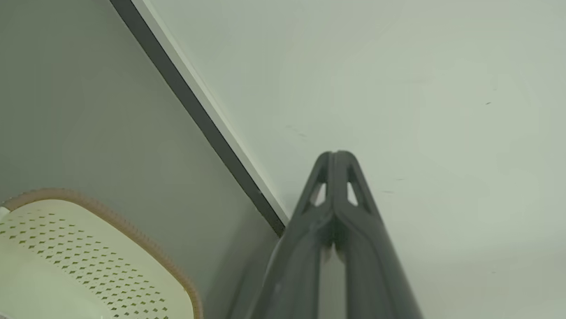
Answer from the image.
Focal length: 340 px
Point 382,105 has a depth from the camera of 65 cm.
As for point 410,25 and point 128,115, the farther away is point 128,115.
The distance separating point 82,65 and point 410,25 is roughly 56 cm.
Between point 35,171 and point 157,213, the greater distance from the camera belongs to point 157,213.
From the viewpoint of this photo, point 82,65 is 61 cm away.
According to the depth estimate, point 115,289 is 50 cm from the camera.
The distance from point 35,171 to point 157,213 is 21 cm.
